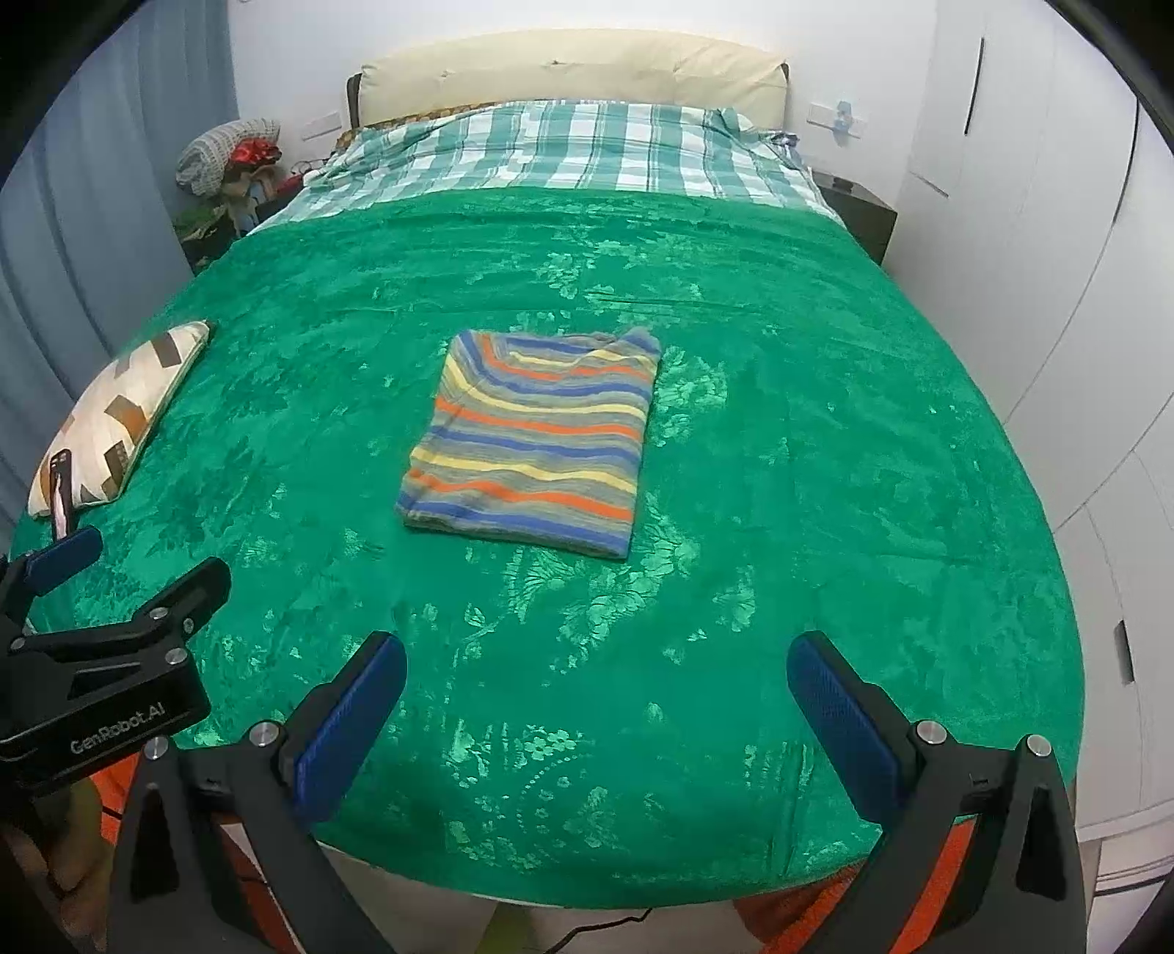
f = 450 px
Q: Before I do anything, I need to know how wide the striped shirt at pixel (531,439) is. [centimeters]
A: 19.3 centimetres
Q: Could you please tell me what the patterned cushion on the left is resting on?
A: On the green bed cover
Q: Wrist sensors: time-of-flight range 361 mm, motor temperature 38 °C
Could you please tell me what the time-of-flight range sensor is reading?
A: The time-of-flight range sensor is reading 361 mm.
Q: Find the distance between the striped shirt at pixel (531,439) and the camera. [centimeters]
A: 39.1 centimetres
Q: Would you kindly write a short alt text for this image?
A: A robot gripper's view of a neatly made bed in a bedroom, with a folded striped garment lying on it.
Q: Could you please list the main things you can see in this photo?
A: I can see a bed with a green cover, a folded striped cloth, a checked sheet, a cream headboard, a patterned cushion, a curtain, white cabinets and black gripper parts.
